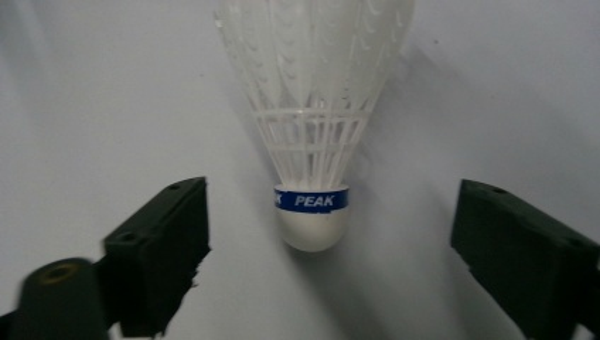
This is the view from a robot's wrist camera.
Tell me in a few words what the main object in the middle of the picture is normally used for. Playing badminton
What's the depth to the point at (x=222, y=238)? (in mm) 129 millimetres
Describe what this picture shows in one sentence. A white plastic shuttlecock with a blue band lies on a pale surface between two dark gripper jaws.
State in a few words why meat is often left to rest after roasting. To help it keep its juices
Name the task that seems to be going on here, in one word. Grasping
